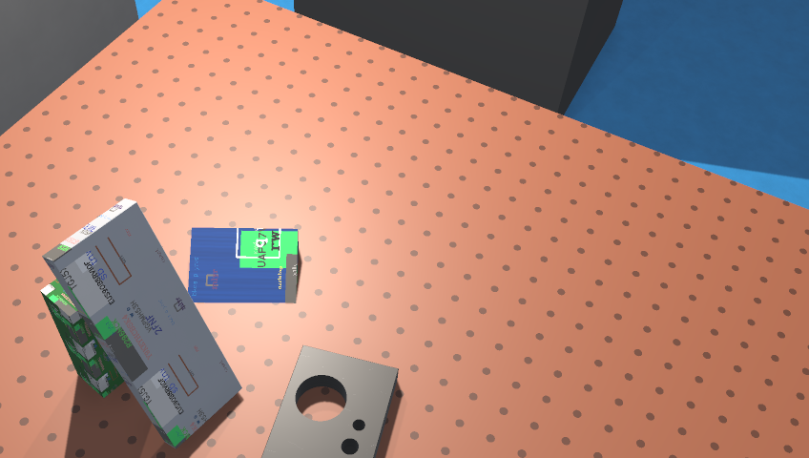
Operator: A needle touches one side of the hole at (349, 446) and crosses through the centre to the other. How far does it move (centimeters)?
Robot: about 1.6 centimeters
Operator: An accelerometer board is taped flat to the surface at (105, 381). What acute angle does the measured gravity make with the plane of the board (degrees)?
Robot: about 0 degrees
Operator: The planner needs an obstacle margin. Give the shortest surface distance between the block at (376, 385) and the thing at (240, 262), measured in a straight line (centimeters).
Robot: about 6.7 centimeters
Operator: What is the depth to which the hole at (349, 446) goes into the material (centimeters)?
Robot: about 1.7 centimeters
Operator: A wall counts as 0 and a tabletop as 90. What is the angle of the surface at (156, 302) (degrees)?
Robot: about 28 degrees
